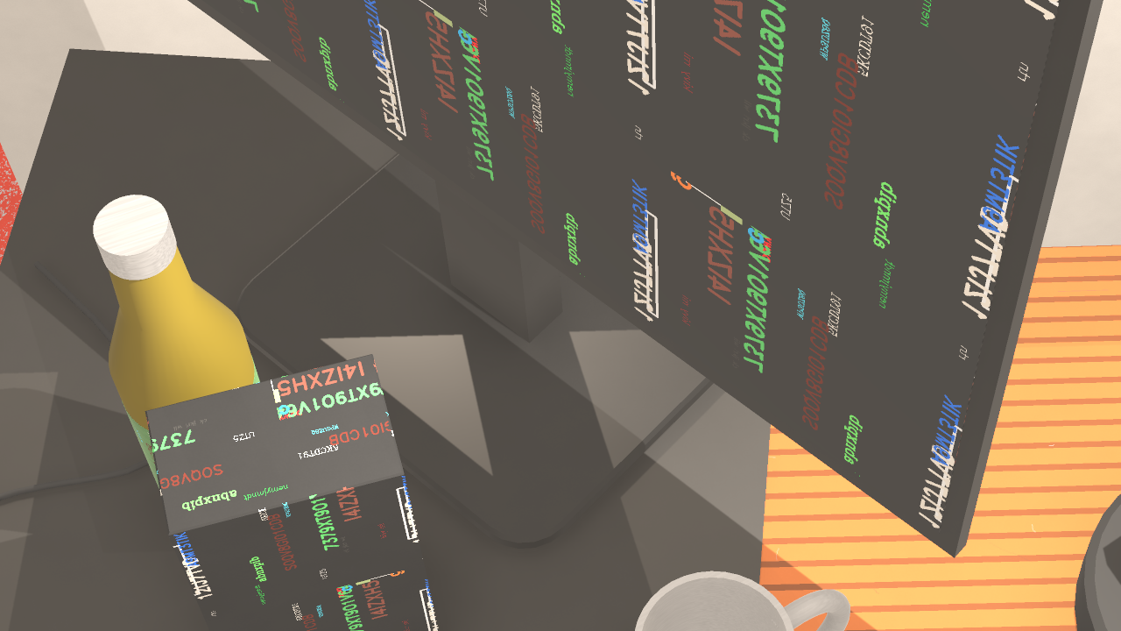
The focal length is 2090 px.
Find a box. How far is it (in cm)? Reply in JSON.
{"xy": [292, 505], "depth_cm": 83.1}
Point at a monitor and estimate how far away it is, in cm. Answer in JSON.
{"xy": [690, 210], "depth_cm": 81.9}
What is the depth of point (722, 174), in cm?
78.3
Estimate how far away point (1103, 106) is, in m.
1.400
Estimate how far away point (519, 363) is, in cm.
104.8
